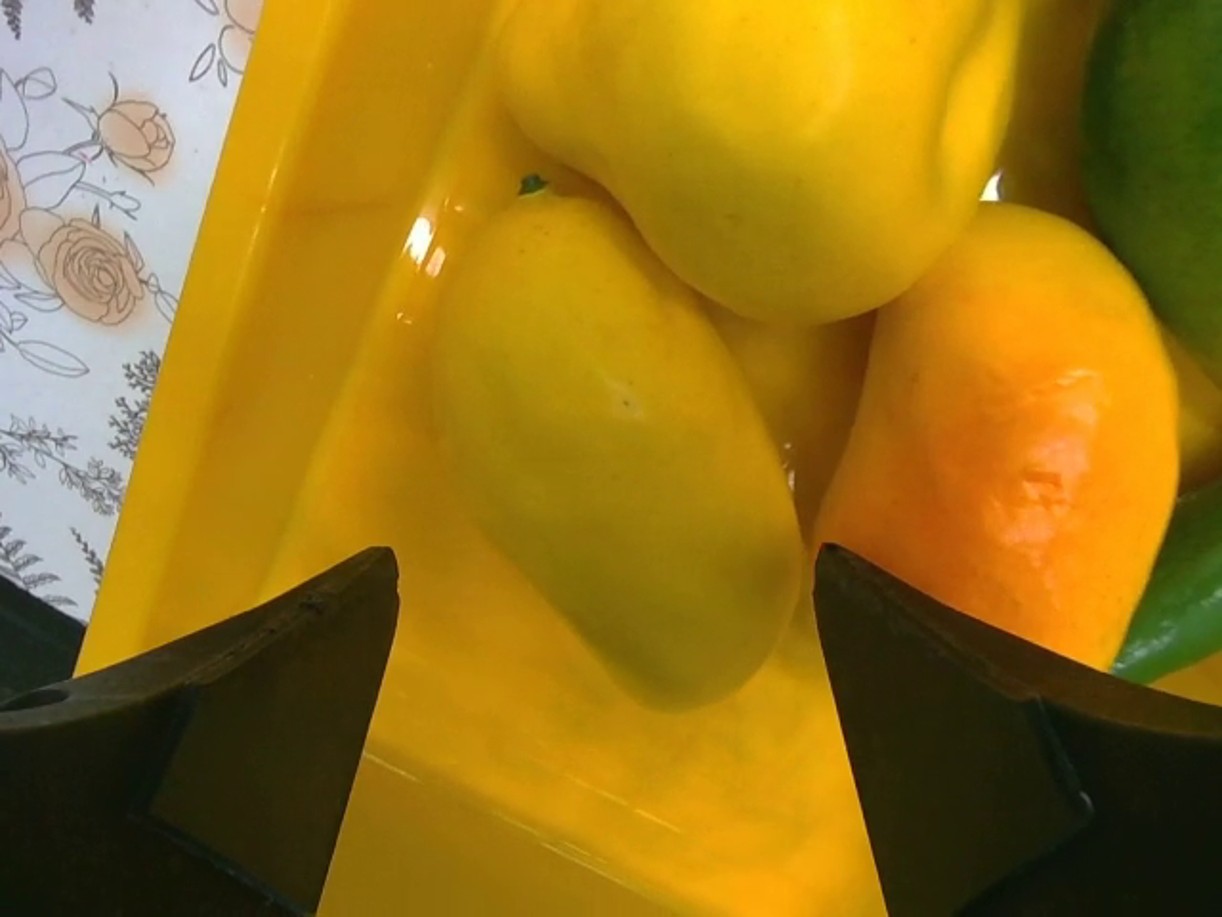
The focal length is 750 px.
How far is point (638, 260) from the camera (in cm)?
13.7
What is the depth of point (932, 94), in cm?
10.0
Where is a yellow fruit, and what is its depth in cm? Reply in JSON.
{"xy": [611, 440], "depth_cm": 13.4}
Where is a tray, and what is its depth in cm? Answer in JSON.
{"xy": [231, 383], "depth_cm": 13.8}
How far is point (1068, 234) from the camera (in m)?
0.133
